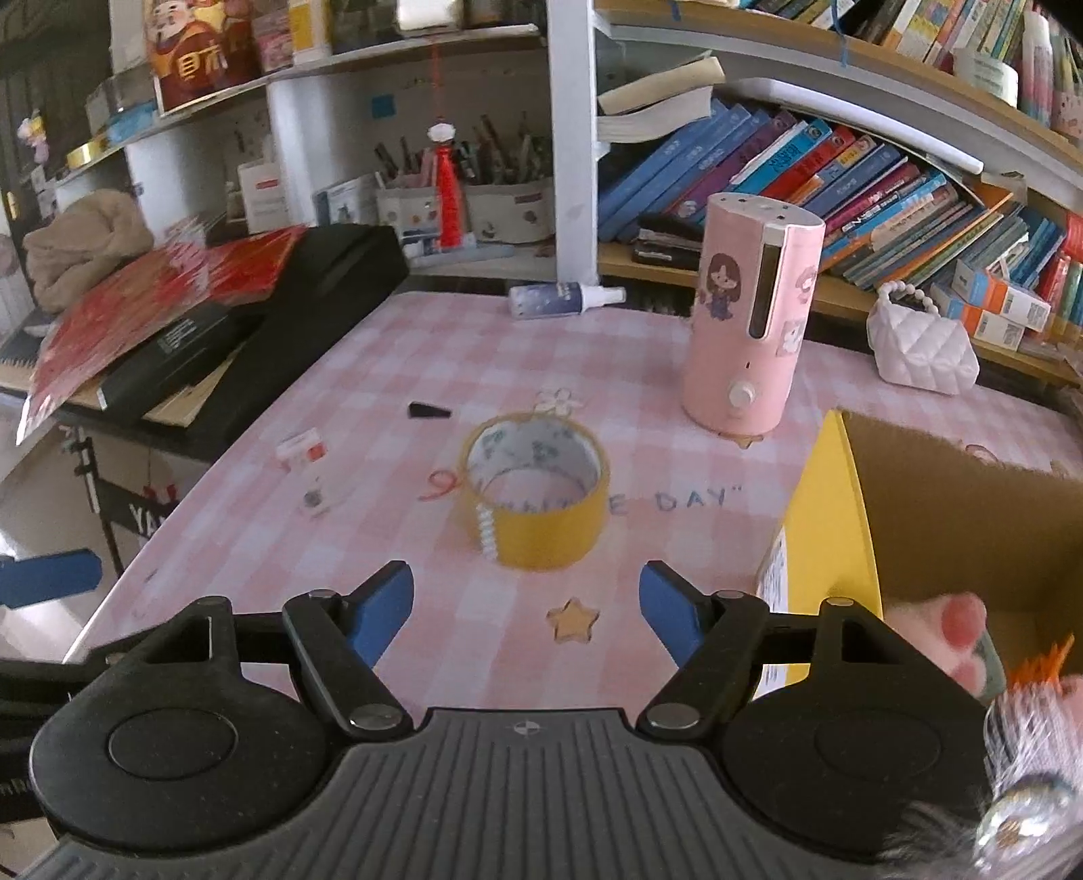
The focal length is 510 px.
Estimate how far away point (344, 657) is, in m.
0.07
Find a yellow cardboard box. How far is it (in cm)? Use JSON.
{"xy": [901, 515], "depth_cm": 19.6}
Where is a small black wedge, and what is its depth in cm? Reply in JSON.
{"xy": [428, 410], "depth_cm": 38.2}
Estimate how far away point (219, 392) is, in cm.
39.8
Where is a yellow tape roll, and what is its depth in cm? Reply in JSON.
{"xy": [535, 491], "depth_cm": 31.9}
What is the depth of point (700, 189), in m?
0.48
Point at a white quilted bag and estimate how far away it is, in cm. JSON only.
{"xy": [924, 346], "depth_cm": 36.9}
